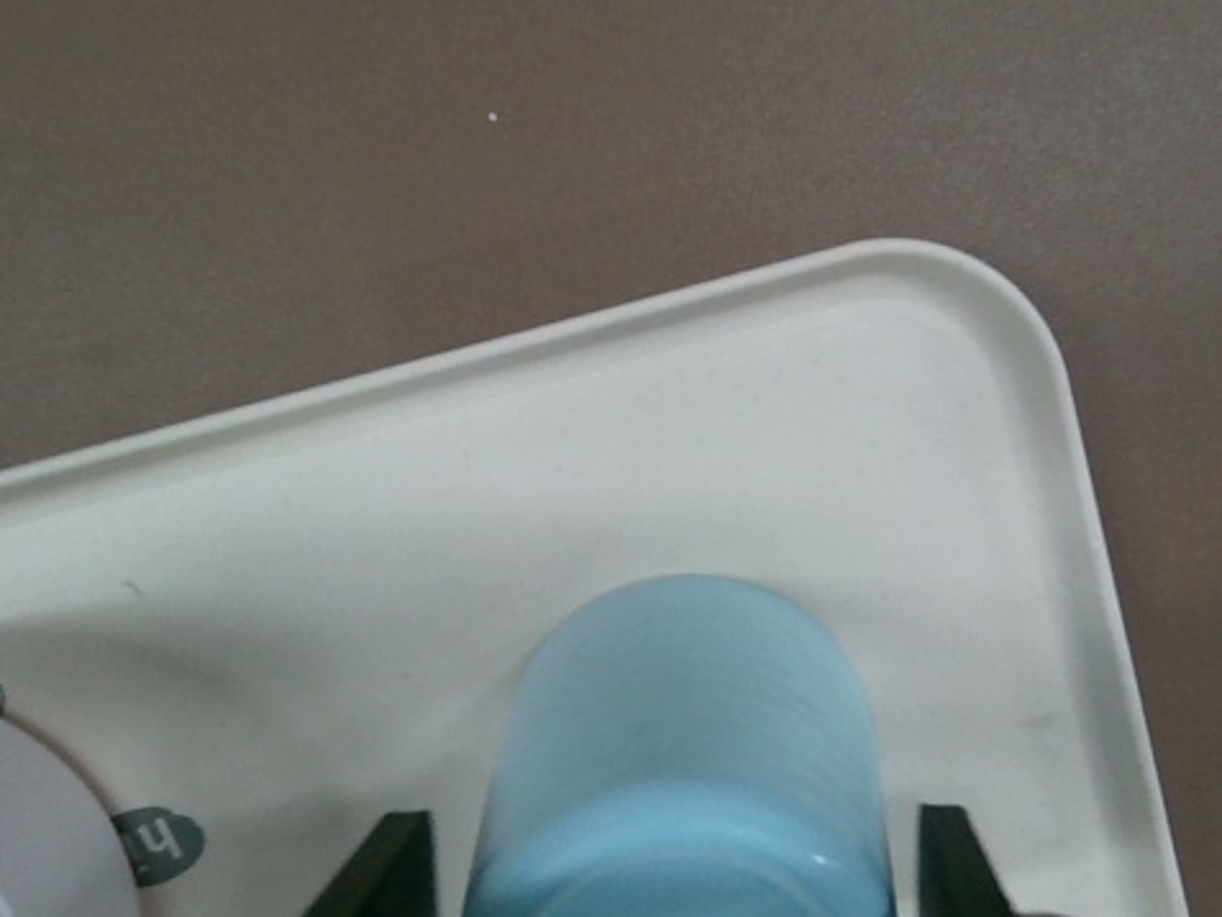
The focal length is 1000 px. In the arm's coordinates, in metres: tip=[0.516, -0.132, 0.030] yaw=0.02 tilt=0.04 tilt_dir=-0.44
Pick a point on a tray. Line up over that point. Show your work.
Tray: pixel (938, 408)
Spot straight below the gripper: (678, 842)
Error right in the image: about 0.052 m
Error up in the image: about 0.069 m
Image right, in the arm's axes = (cos(yaw), sin(yaw)) = (cos(0.02), sin(0.02)) = (1.000, 0.020)
Image up, in the arm's axes = (-sin(yaw), cos(yaw)) = (-0.020, 1.000)
Move = error right * image right + error up * image up = 0.052 * (1.000, 0.020) + 0.069 * (-0.020, 1.000) = (0.051, 0.070) m
New position = tip + move = (0.516, -0.132) + (0.051, 0.070) = (0.567, -0.062) m
Distance to move = sqrt(0.051^2 + 0.070^2) = 0.087 m
Already lined up (within 0.02 m)? 0.087 >= 0.02, so no
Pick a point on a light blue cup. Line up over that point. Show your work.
Light blue cup: pixel (685, 815)
Spot straight below the gripper: (678, 842)
Error right in the image: about 0.002 m
Error up in the image: about 0.025 m
Image right, in the arm's axes = (cos(yaw), sin(yaw)) = (cos(0.02), sin(0.02)) = (1.000, 0.020)
Image up, in the arm's axes = (-sin(yaw), cos(yaw)) = (-0.020, 1.000)
Move = error right * image right + error up * image up = 0.002 * (1.000, 0.020) + 0.025 * (-0.020, 1.000) = (0.002, 0.025) m
New position = tip + move = (0.516, -0.132) + (0.002, 0.025) = (0.518, -0.107) m
Distance to move = sqrt(0.002^2 + 0.025^2) = 0.025 m
Already lined up (within 0.02 m)? 0.025 >= 0.02, so no
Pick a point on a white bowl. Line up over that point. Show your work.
White bowl: pixel (16, 843)
Spot straight below the gripper: (678, 842)
Error right in the image: about -0.107 m
Error up in the image: about 0.003 m
Image right, in the arm's axes = (cos(yaw), sin(yaw)) = (cos(0.02), sin(0.02)) = (1.000, 0.020)
Image up, in the arm's axes = (-sin(yaw), cos(yaw)) = (-0.020, 1.000)
Move = error right * image right + error up * image up = -0.107 * (1.000, 0.020) + 0.003 * (-0.020, 1.000) = (-0.107, 0.001) m
New position = tip + move = (0.516, -0.132) + (-0.107, 0.001) = (0.409, -0.131) m
Distance to move = sqrt((-0.107)^2 + 0.001^2) = 0.107 m
Already lined up (within 0.02 m)? 0.107 >= 0.02, so no
